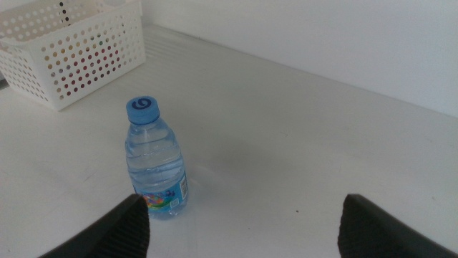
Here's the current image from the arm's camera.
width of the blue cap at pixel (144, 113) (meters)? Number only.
0.030
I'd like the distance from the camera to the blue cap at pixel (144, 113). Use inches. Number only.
12.4
